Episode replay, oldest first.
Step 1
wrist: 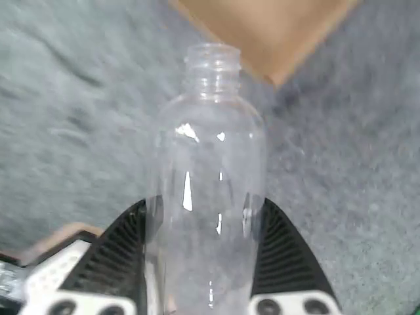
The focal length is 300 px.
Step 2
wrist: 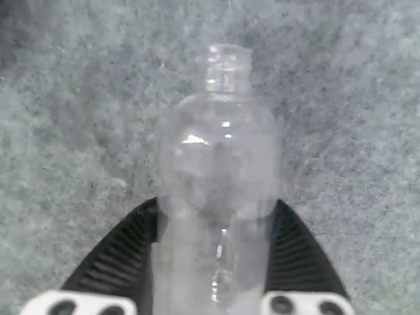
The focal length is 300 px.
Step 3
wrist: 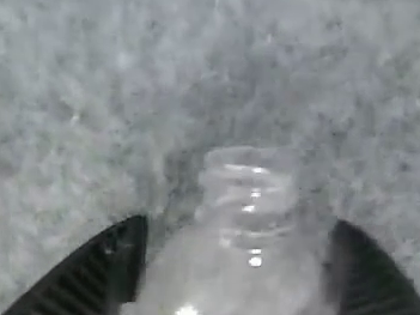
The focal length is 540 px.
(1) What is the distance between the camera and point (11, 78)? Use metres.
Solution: 0.115 m from the camera.
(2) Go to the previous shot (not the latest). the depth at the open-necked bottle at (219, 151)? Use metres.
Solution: That's 0.130 m.
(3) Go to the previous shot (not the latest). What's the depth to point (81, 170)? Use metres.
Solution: Somewhere near 0.131 m.
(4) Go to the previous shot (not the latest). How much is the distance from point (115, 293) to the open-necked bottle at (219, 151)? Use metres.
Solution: Roughly 0.070 m.
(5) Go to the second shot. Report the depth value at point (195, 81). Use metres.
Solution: 0.129 m, roughly.
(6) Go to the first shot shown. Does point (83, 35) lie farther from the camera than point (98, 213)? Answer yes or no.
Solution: no
